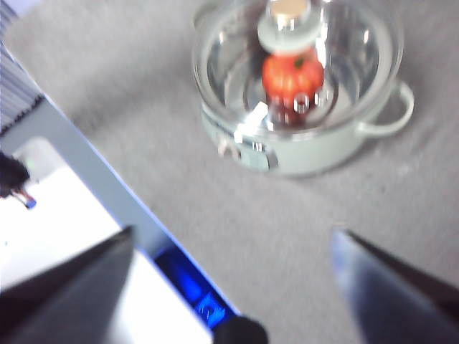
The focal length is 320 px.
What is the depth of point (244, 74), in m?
0.500
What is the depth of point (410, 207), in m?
0.428
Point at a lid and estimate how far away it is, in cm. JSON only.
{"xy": [287, 68], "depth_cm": 41.7}
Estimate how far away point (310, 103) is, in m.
0.438
